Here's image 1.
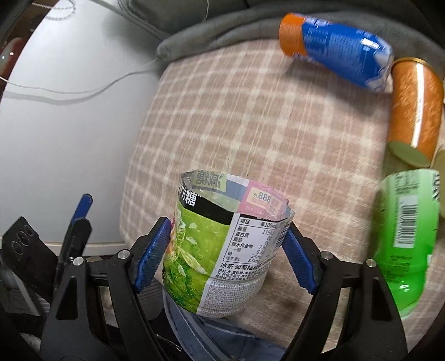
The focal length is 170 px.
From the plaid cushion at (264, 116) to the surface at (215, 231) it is 0.157m.
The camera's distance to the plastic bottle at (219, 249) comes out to 0.076m.
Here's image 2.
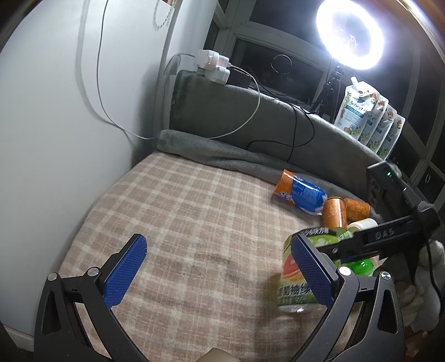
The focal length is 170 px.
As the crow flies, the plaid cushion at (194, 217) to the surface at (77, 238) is 0.200m.
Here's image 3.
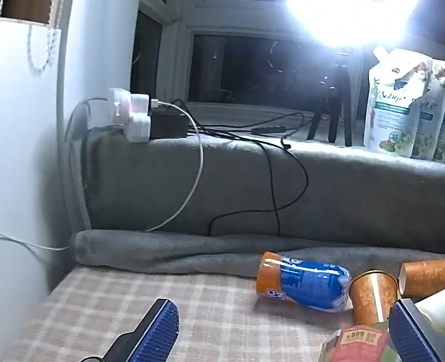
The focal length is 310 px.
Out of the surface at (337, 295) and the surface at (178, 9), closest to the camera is the surface at (337, 295).
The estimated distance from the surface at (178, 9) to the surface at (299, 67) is 0.543m.
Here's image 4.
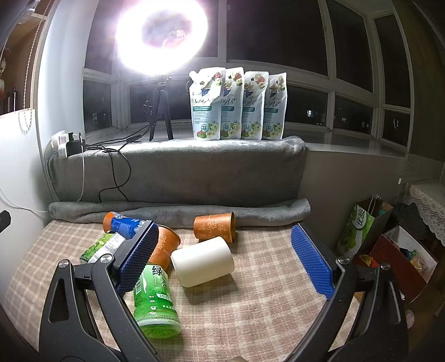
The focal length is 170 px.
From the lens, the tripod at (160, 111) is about 0.436m away.
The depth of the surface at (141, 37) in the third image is 0.959m.
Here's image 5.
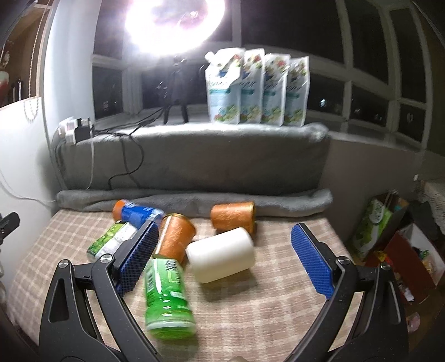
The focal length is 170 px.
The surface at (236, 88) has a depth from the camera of 0.421m.
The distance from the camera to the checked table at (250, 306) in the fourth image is 0.219m.
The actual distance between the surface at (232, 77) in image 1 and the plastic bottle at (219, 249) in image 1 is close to 0.233m.
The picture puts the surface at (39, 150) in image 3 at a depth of 0.439m.
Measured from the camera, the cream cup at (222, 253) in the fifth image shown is 0.231m away.
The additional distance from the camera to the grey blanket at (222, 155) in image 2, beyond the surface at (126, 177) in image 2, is 0.099m.
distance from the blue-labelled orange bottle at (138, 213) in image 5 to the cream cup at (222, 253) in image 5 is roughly 0.195m
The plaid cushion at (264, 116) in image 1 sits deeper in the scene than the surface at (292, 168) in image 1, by 0.025m.
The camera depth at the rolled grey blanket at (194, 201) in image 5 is 0.391m.
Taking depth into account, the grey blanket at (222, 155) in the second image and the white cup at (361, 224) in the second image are 0.374m apart.
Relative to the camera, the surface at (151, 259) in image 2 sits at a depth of 0.203m.
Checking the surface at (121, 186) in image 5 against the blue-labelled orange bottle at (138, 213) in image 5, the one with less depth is the blue-labelled orange bottle at (138, 213) in image 5.
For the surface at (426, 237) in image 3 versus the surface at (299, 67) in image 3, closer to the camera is the surface at (426, 237) in image 3.
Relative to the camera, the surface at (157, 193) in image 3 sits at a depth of 0.489m.
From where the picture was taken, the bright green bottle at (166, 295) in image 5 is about 0.168m away.
